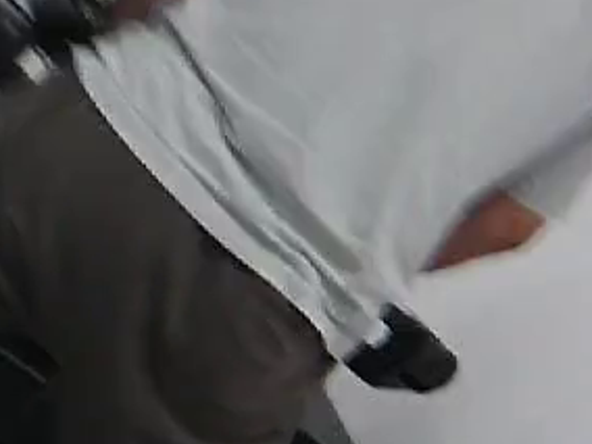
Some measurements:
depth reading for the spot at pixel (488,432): 109.7 cm
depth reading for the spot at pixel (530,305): 117.6 cm
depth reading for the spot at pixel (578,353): 108.9 cm
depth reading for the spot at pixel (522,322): 116.9 cm
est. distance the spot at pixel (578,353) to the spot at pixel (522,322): 9.5 cm
